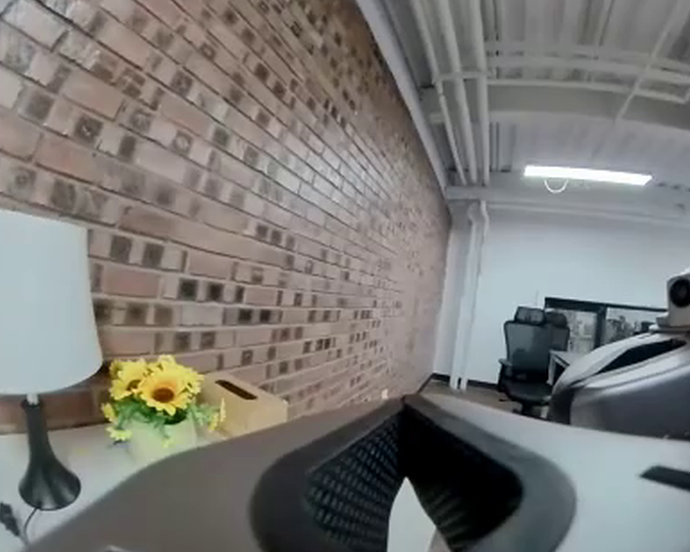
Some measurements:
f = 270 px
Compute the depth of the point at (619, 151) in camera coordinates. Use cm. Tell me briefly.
The depth of the point at (619, 151) is 173 cm.
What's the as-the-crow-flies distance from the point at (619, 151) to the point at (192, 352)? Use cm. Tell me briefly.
The straight-line distance between the point at (619, 151) and the point at (192, 352) is 362 cm.
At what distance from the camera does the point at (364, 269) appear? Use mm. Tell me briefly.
The z-distance from the camera to the point at (364, 269) is 1387 mm.
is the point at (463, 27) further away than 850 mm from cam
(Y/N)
Y
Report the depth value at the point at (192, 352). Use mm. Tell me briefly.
The point at (192, 352) is at a depth of 630 mm.
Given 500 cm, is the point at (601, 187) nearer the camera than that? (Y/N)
Y
